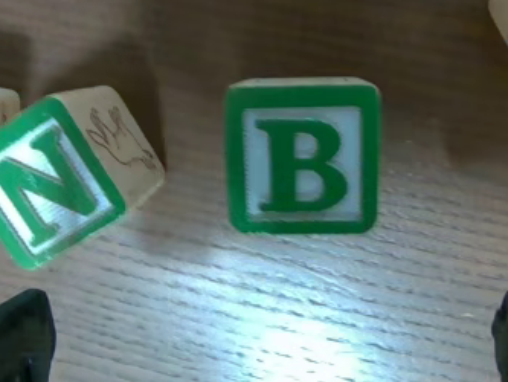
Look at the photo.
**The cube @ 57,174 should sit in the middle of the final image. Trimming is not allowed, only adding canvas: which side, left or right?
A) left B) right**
A

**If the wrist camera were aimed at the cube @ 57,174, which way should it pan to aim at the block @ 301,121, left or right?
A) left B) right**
B

